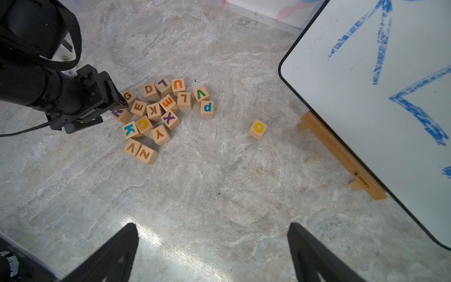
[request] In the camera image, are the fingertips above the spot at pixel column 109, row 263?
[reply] yes
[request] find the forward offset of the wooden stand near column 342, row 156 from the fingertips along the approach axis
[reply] 0.196 m
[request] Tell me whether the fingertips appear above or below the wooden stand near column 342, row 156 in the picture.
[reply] below
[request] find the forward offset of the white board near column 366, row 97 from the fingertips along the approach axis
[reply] 0.197 m
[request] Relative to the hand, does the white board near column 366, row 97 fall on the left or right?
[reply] right
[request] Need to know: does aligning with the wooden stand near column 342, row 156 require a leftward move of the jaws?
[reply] no
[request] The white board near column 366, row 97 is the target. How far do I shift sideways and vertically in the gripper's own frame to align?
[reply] right: 0.242 m, up: 0.032 m
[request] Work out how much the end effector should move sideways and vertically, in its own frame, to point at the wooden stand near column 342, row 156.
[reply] right: 0.239 m, down: 0.071 m
